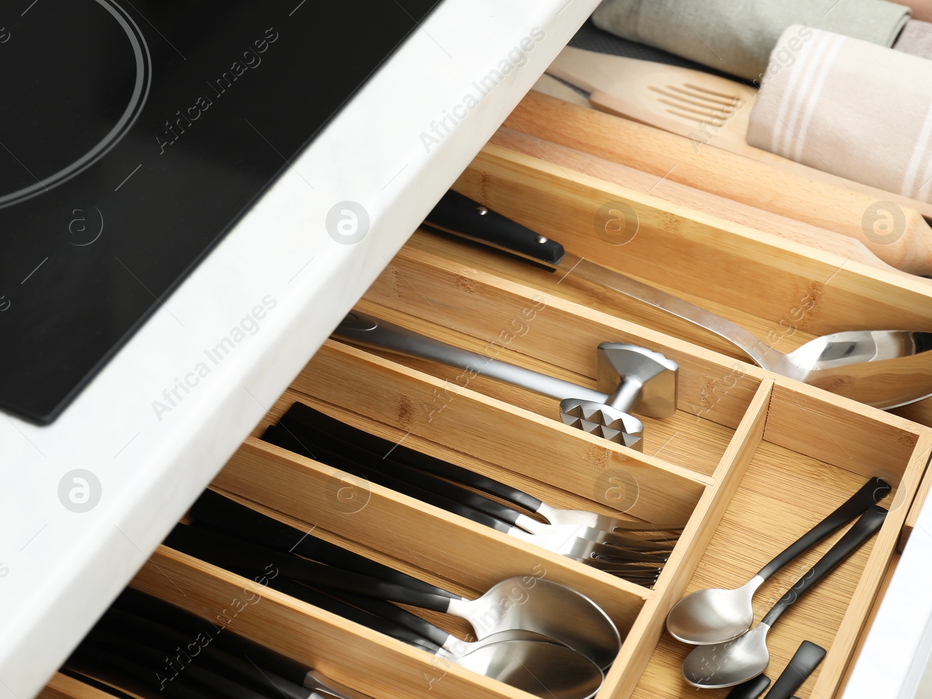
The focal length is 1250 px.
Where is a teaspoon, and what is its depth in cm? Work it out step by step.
Position in the image: (754, 640)
Edge pixels: (700, 687), (884, 509)
Size in pixels = √((884 - 700)² + (687 - 509)²) = 256 px
True size ≈ 11.0 cm
Distance from the camera = focal length · true size / size in pixels = 1250 · 11.0 / 256 = 53.7 cm
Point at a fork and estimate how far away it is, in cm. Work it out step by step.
Position in the image: (475, 505)
Edge pixels: (266, 434), (664, 559)
Size in pixels = √((664 - 266)² + (559 - 434)²) = 417 px
True size ≈ 19.3 cm
Distance from the camera = focal length · true size / size in pixels = 1250 · 19.3 / 417 = 57.9 cm
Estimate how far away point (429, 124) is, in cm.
48.3
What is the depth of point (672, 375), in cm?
58.5
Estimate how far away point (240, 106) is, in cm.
48.2
